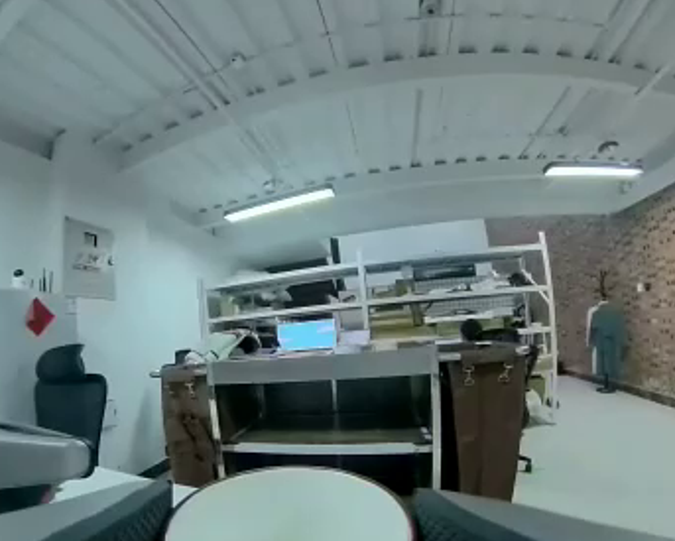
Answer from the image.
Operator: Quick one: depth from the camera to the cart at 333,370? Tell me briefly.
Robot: 85 centimeters from the camera.
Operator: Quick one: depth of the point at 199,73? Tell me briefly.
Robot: 175 centimeters from the camera.
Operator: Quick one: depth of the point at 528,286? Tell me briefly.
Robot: 290 centimeters from the camera.
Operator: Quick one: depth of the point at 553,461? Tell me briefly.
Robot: 183 centimeters from the camera.
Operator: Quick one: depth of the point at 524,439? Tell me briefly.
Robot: 236 centimeters from the camera.
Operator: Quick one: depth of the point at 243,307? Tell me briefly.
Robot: 363 centimeters from the camera.
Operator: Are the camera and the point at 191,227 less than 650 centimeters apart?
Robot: yes
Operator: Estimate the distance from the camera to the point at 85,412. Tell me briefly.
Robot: About 86 centimeters.
